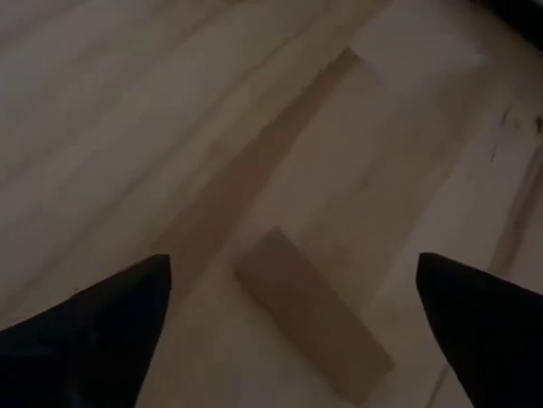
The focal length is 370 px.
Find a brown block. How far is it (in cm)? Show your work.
Pixel: (277, 275)
Opposite edges: (253, 248), (375, 384)
Span in pixels = √((375 − 253)² + (384 − 248)²) = 183 px
Physical span ≈ 7.9 cm
Depth = focal length × physical span ÷ span in pixels = 370 × 7.9 ÷ 183 = 16.0 cm
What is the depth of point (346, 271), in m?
0.171
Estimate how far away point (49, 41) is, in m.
0.176
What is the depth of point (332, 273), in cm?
16.9
